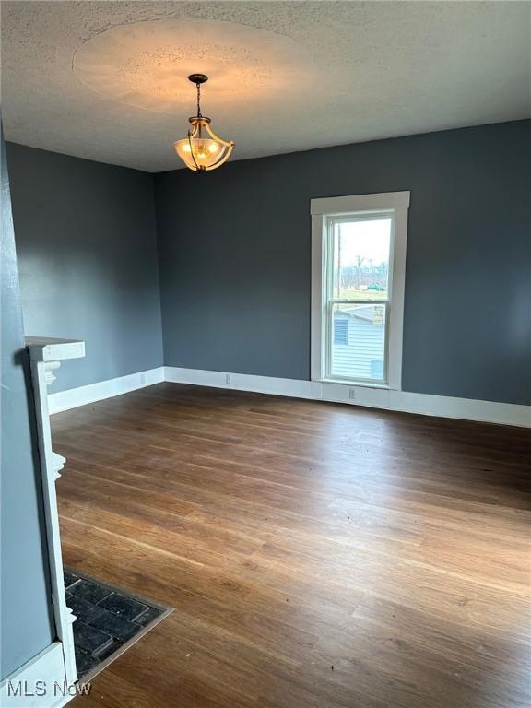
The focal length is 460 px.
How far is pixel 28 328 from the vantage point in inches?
181

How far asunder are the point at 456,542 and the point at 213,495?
1.47m

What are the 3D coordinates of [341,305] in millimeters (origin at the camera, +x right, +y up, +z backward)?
(824, 525, -5031)

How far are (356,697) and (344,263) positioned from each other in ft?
13.2

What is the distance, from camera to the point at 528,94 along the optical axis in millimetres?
3293

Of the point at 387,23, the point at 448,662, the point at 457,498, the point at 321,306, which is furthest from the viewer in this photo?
the point at 321,306

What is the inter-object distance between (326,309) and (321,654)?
3726mm

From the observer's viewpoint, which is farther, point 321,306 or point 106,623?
point 321,306

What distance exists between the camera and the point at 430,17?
226cm

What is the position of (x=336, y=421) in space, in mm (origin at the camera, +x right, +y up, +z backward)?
(686, -650, -4457)

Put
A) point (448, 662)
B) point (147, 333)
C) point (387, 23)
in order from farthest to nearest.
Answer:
point (147, 333) > point (387, 23) > point (448, 662)

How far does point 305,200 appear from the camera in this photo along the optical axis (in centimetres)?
497

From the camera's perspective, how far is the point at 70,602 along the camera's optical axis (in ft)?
6.68

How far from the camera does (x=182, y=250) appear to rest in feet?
19.4

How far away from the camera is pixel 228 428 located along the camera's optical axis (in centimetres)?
435

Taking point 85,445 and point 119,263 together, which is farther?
point 119,263

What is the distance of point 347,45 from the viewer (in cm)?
253

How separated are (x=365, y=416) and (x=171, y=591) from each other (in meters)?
2.91

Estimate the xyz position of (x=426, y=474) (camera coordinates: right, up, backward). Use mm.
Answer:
(1132, -846, -3266)

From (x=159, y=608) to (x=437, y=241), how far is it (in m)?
3.81

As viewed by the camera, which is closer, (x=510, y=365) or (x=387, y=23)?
(x=387, y=23)

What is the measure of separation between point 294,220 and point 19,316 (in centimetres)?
406

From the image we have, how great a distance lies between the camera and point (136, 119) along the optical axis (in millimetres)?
3748
